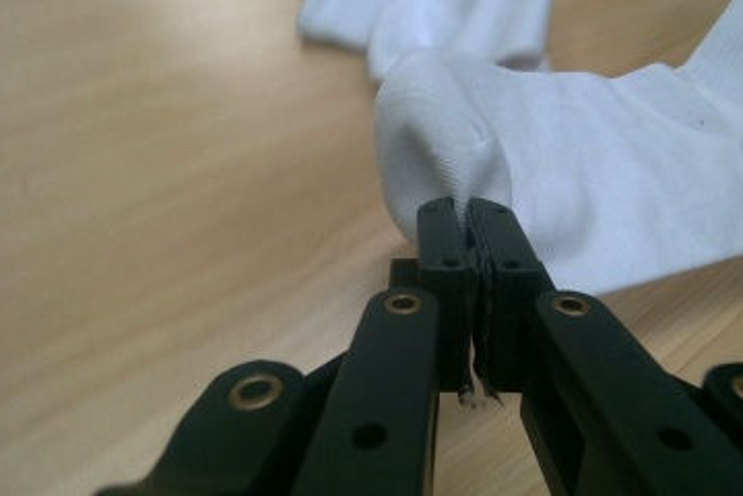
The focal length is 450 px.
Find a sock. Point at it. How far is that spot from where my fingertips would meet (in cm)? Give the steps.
Where the fingertips would meet: pixel (471, 256), depth ~ 11.2 cm
Sock: pixel (494, 29), depth ~ 23.7 cm
Ahead = object depth - fingertip depth = 23.7 - 11.2 = 12.5 cm
Right of the fingertips ~ 2.3 cm
Down from the fingertips ~ -11.8 cm
Total distance = sqrt(ahead**2 + right**2 + down**2) = sqrt(12.5**2 + 2.3**2 + (-11.8)**2) = 17.3 cm
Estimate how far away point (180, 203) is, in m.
0.181
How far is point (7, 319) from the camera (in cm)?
15.3
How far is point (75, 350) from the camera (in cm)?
15.0
